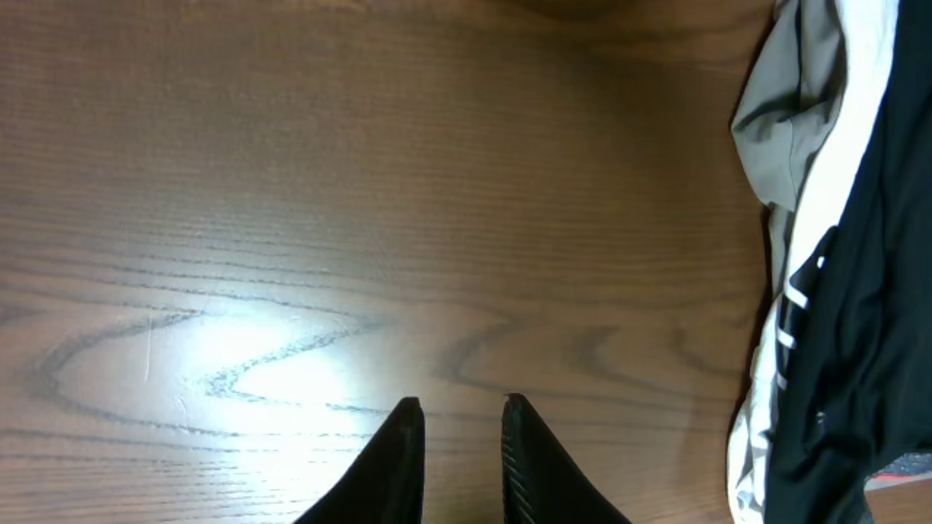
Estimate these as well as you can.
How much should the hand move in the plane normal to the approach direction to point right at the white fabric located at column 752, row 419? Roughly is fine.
219 millimeters right / 187 millimeters down

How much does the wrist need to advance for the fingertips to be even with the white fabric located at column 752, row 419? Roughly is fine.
203 millimeters

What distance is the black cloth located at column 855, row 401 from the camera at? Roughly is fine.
330 millimeters

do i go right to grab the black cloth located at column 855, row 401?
Yes

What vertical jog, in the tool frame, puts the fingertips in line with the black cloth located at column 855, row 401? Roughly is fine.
156 millimeters down

